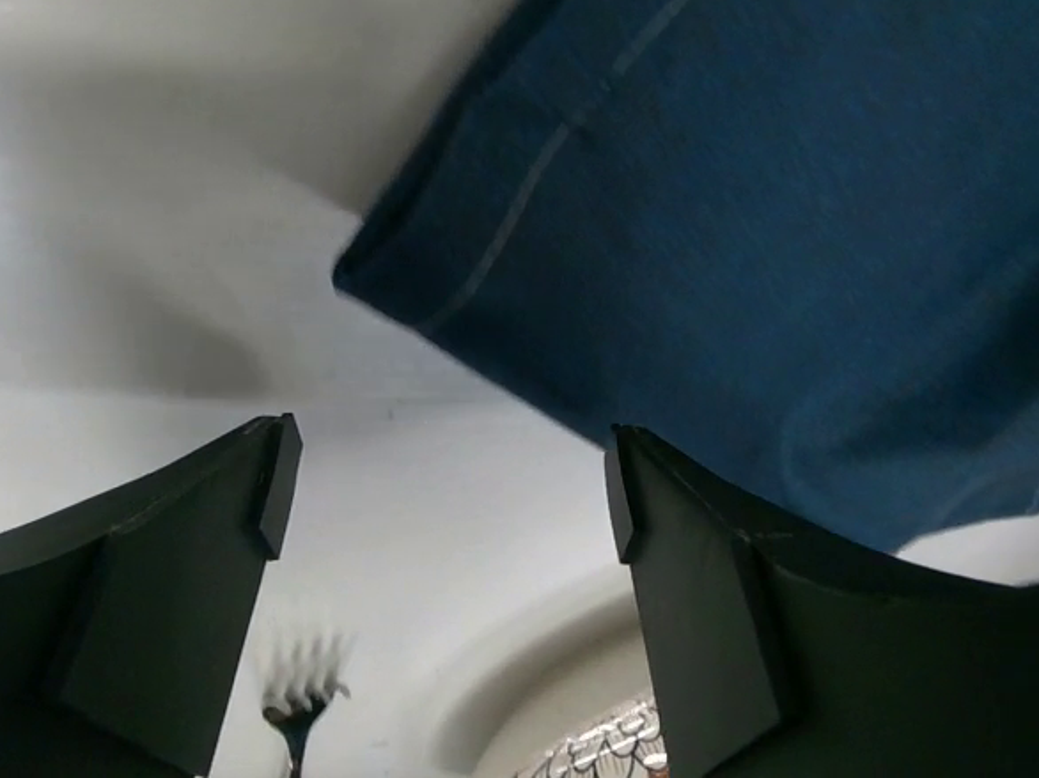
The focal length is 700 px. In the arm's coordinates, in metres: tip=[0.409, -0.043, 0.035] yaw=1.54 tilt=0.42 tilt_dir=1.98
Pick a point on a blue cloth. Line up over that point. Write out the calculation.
Blue cloth: pixel (720, 206)
Where the gripper would land: (414, 371)
Offset right in the picture: about 0.076 m
Offset up in the picture: about 0.031 m
Picture right, in the arm's axes = (cos(yaw), sin(yaw)) = (cos(1.54), sin(1.54)) = (0.031, 1.000)
Picture up, in the arm's axes = (-sin(yaw), cos(yaw)) = (-1.000, 0.031)
Move = offset right * picture right + offset up * picture up = 0.076 * (0.031, 1.000) + 0.031 * (-1.000, 0.031) = (-0.029, 0.077) m
New position = tip + move = (0.409, -0.043) + (-0.029, 0.077) = (0.380, 0.034) m
Length of the move = sqrt((-0.029)^2 + 0.077^2) = 0.082 m
Already lined up (within 0.02 m)? 0.082 >= 0.02, so no
